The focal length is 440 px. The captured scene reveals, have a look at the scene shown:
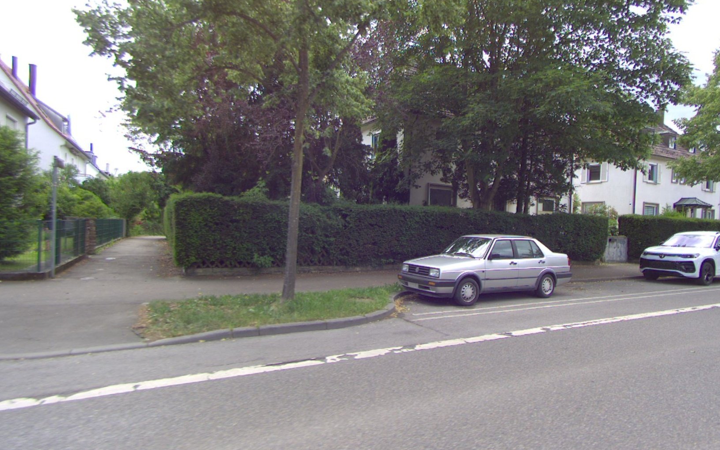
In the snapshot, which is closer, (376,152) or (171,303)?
(171,303)

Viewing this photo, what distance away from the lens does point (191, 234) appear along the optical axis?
34.4ft

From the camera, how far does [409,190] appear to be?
21895 millimetres

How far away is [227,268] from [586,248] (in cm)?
1366

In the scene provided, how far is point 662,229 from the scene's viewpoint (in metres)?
19.3

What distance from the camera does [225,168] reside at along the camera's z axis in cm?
1400

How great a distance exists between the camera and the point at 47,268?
9.93 meters

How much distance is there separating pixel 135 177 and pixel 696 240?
31.1 metres

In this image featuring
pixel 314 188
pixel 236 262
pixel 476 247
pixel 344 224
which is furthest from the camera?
pixel 314 188

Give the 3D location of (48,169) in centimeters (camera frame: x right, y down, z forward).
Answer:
(-668, -114, 965)

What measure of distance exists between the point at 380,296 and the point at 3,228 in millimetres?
8347

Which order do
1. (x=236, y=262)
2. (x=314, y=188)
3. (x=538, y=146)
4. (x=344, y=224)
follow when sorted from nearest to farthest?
(x=236, y=262) < (x=344, y=224) < (x=314, y=188) < (x=538, y=146)

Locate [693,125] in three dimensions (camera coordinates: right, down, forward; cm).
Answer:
(1416, -406, 1796)

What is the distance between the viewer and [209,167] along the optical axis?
13.9m

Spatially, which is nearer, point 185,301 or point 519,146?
point 185,301

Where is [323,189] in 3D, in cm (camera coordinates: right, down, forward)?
(-112, -105, 1363)

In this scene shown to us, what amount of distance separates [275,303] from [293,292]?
39.4 inches

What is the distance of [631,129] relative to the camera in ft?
45.5

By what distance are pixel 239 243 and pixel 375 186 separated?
1017 cm

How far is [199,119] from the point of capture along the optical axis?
1126cm

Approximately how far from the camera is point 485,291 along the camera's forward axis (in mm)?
10244

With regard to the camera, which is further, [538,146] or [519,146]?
[538,146]

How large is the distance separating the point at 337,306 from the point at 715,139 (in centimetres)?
2159
